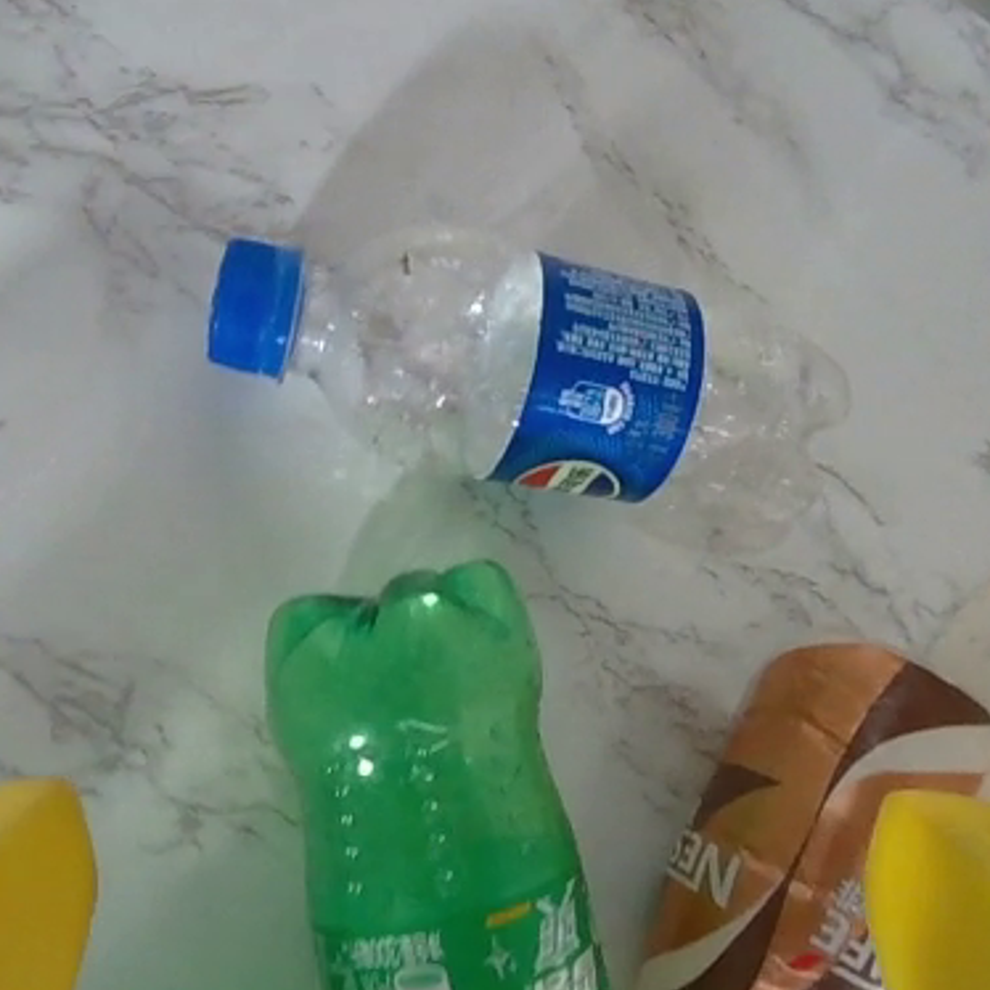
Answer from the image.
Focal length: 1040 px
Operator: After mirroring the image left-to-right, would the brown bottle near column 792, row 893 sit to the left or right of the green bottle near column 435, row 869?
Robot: left
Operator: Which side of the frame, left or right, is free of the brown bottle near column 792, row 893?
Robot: left
